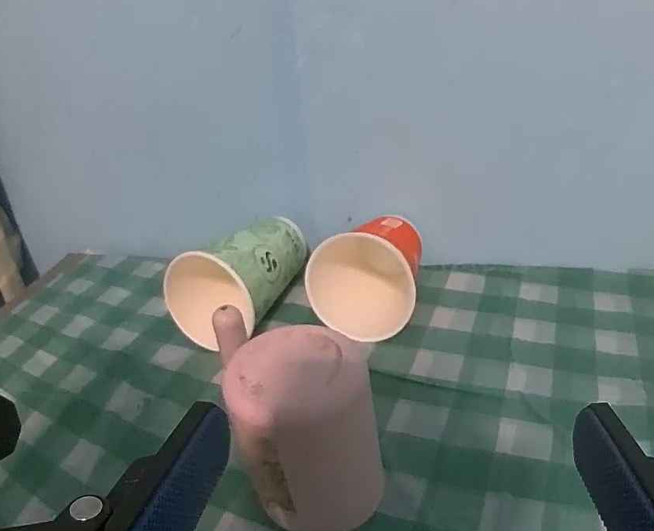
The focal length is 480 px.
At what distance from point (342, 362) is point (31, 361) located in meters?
0.349

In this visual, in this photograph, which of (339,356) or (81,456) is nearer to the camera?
(339,356)

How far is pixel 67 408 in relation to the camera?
0.337 metres

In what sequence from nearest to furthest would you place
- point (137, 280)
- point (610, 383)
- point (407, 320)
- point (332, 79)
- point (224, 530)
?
point (224, 530) < point (610, 383) < point (407, 320) < point (332, 79) < point (137, 280)

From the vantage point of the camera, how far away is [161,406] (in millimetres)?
331

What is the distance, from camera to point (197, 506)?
0.091 metres

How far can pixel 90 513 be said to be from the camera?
7.1 cm

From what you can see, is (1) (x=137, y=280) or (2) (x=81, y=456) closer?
(2) (x=81, y=456)

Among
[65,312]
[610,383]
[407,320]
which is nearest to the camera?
[610,383]

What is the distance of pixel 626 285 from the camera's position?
384 mm

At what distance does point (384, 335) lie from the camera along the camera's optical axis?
0.365 m

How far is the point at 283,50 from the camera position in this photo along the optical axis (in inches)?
16.09

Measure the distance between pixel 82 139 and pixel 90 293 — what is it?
0.189 m

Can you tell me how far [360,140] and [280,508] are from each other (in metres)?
0.317

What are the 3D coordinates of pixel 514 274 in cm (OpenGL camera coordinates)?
(17.5, -0.8, -42.9)

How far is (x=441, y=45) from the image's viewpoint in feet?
1.193

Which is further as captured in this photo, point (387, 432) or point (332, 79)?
point (332, 79)

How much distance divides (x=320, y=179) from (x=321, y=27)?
14.4 cm

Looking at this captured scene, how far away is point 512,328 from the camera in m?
0.362

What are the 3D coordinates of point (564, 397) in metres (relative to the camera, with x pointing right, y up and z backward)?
(0.157, -0.089, -0.288)

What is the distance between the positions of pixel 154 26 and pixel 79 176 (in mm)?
226

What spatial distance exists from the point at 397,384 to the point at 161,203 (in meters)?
0.352

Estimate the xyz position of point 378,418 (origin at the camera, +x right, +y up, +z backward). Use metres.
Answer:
(0.031, -0.098, -0.301)
